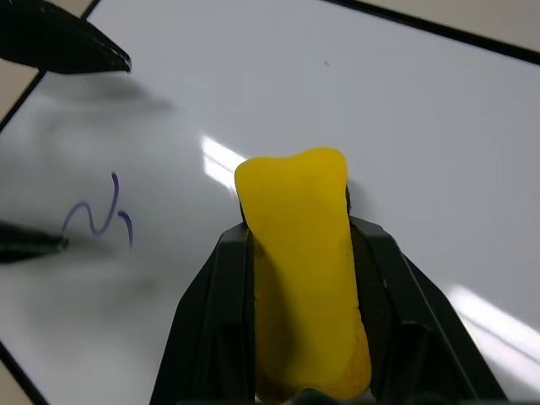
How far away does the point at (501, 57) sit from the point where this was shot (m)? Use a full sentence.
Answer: The camera's distance to the point at (501, 57) comes out to 0.117 m.
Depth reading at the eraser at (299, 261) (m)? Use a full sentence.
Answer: The range from the camera to the eraser at (299, 261) is 0.087 m.
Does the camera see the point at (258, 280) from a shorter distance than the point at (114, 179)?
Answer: yes
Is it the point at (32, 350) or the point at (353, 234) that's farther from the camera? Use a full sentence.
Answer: For the point at (32, 350) versus the point at (353, 234), the deeper object is the point at (32, 350).
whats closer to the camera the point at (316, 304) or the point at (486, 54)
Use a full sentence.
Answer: Of the point at (316, 304) and the point at (486, 54), nearest the camera position is the point at (316, 304).
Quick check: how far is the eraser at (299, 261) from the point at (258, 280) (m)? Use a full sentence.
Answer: The estimated distance from the point at (258, 280) to the eraser at (299, 261) is 0.012 m.
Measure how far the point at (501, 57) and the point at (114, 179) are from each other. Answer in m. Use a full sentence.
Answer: Between the point at (501, 57) and the point at (114, 179), the distance is 0.159 m.
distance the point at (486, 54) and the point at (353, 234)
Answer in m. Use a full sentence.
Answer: The straight-line distance between the point at (486, 54) and the point at (353, 234) is 0.089 m.
